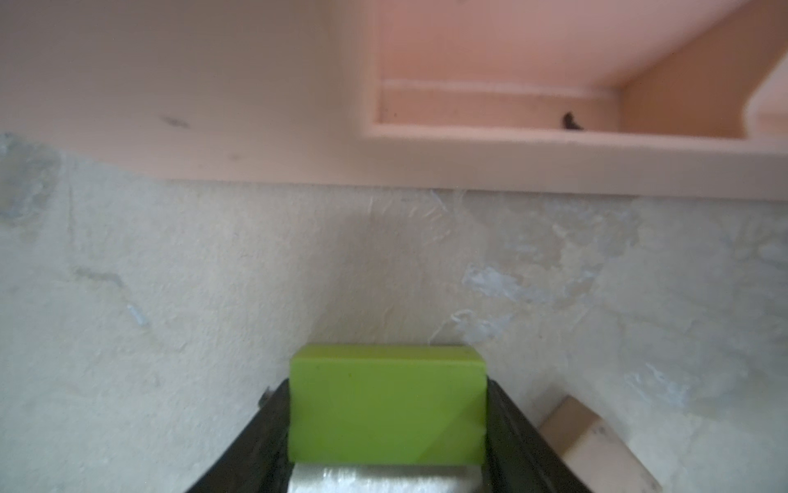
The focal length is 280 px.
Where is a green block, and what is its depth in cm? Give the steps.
Pixel: (387, 404)
Edges: (290, 404), (485, 406)
Size in the image = sqrt((485 - 290)**2 + (406 - 404)**2) = 195 px
Real size ~ 5.9 cm
Distance = focal length * real size / size in the image = 280 * 5.9 / 195 = 8.5 cm
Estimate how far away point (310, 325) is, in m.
0.10
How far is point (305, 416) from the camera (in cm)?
8.3
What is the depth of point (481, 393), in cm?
8.4
